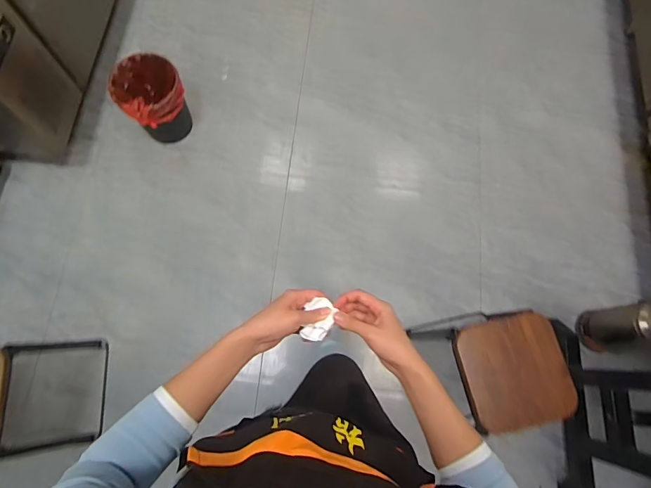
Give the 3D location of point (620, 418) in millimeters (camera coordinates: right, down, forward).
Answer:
(792, 467, 1067)

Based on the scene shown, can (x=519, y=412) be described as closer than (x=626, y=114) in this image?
Yes

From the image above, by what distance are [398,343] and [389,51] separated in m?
1.753

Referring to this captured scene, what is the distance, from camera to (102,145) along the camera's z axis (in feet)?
5.389

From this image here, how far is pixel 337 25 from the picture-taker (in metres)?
1.884

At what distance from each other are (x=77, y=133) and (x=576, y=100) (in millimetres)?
2080

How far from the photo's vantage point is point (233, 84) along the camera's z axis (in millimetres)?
1720

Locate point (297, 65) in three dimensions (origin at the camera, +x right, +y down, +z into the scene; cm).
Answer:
(-12.4, -79.6, 176.7)

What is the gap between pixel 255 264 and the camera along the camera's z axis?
5.043 ft

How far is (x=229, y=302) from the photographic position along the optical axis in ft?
4.960

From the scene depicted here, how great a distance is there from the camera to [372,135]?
168.5cm

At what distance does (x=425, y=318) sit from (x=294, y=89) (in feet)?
3.633

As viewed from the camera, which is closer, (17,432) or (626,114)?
(17,432)

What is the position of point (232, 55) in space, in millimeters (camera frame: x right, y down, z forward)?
(-415, -841, 1770)

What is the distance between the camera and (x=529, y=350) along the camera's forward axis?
101.6cm

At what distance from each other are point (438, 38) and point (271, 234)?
49.87 inches

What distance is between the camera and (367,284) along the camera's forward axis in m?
1.477

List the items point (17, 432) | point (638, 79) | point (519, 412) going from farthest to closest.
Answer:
1. point (638, 79)
2. point (17, 432)
3. point (519, 412)

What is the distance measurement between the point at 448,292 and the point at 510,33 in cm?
125.7

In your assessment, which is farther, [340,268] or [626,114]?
[626,114]

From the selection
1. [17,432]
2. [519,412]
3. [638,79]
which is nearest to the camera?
[519,412]

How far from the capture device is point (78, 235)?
5.082ft

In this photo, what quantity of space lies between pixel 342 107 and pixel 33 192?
4.279ft
